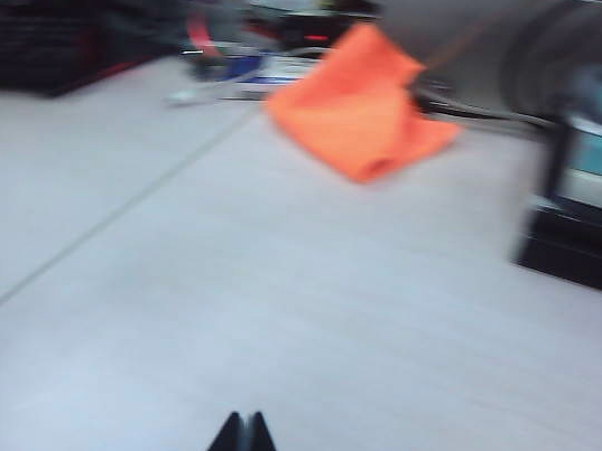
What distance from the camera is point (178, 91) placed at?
65.6 centimetres

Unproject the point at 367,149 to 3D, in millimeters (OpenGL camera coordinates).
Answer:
(66, 76, -506)

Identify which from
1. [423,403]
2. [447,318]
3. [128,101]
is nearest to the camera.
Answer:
[423,403]

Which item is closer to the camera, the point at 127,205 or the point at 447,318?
the point at 447,318

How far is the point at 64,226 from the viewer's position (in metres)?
0.427

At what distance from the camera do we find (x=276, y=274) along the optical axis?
0.391 meters

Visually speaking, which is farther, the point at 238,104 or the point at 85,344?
the point at 238,104

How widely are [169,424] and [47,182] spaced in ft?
0.962

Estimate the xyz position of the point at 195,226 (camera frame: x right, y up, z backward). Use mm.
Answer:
(-90, -1, -434)

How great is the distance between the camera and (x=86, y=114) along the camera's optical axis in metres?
0.591

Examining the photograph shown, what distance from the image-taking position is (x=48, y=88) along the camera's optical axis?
62.7 centimetres

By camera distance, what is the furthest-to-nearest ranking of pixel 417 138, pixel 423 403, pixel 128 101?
pixel 128 101
pixel 417 138
pixel 423 403

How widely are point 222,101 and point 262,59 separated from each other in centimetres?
9.4

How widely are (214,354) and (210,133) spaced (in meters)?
0.306

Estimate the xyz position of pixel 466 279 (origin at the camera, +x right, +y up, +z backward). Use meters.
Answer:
(0.128, -0.041, -0.396)

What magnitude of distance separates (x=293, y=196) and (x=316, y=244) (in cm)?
7.3

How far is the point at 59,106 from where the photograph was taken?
605 millimetres

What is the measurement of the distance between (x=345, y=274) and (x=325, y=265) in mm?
18

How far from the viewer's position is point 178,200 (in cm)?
46.3

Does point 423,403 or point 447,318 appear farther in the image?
point 447,318

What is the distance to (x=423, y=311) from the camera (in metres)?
0.367

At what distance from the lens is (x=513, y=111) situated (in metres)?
0.611

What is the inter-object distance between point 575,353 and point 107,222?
1.215 feet
